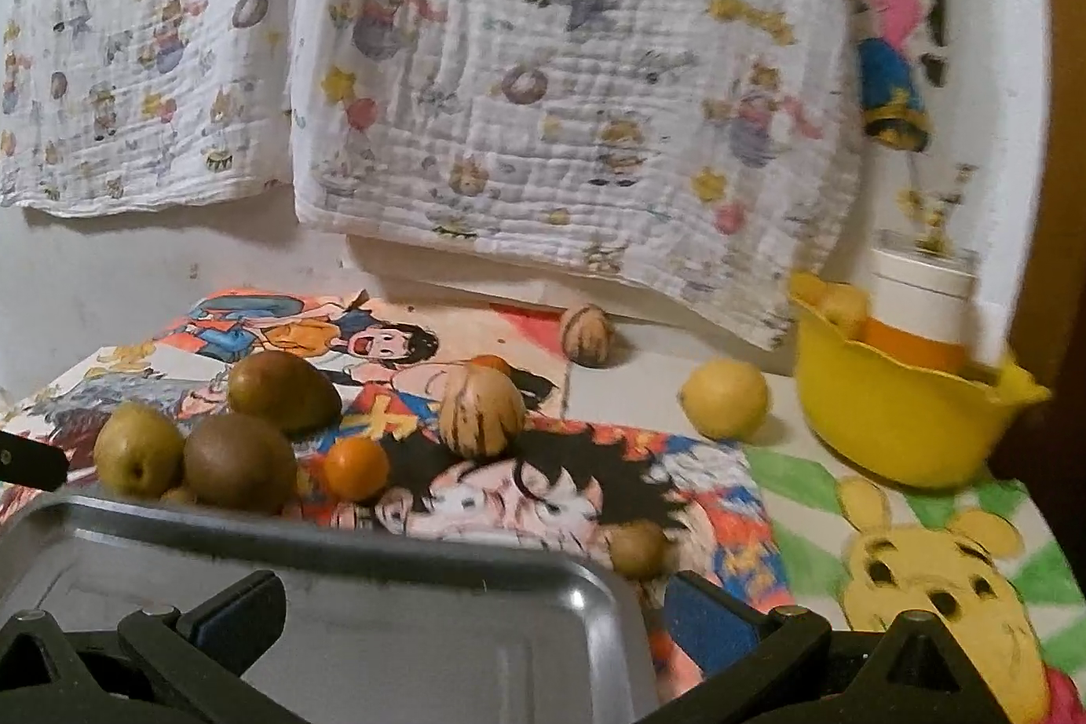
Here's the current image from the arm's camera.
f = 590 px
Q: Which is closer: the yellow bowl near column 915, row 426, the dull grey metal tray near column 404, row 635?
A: It's the dull grey metal tray.
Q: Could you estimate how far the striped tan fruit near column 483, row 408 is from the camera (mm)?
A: I'd say 331 mm.
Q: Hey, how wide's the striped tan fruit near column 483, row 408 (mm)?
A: The striped tan fruit near column 483, row 408: about 49 mm.
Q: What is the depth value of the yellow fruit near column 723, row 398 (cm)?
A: It's about 36.5 cm away.
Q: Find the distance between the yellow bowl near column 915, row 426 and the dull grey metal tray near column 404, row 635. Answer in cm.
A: roughly 32.7 cm
